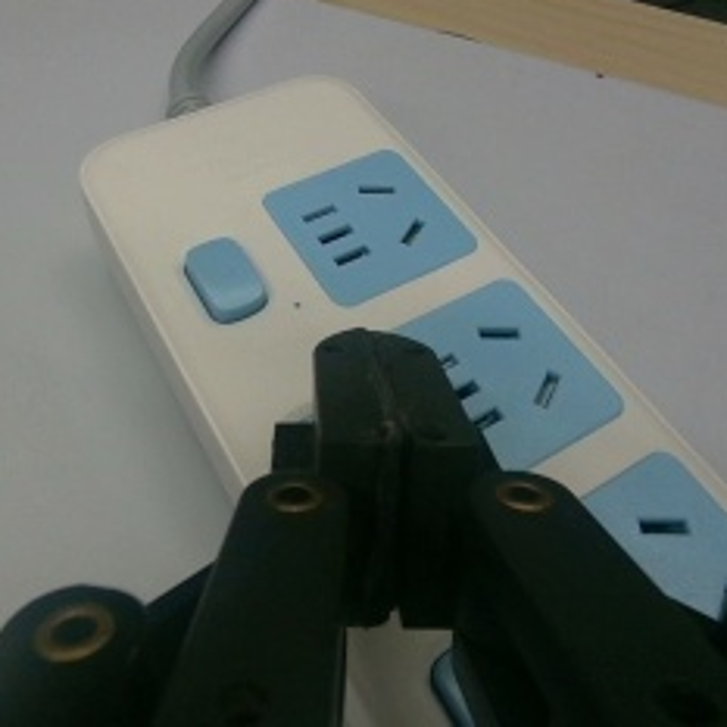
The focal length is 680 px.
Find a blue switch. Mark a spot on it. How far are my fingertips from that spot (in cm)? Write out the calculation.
Where the fingertips would meet: at (361, 391), depth ≈ 11.2 cm
Blue switch: at (226, 279), depth ≈ 12.8 cm
Forward = object depth − fingertip depth = 12.8 − 11.2 = 1.6 cm
Right of the fingertips ≈ -2.4 cm
Down from the fingertips ≈ -2.0 cm
Distance = √(forward² + right² + down²) = √(1.6² + (-2.4)² + (-2.0)²) = 3.5 cm
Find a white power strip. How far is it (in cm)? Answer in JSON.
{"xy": [319, 276], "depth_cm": 13.1}
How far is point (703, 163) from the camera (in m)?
0.198
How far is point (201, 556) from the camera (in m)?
0.131
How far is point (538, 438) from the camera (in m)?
0.113
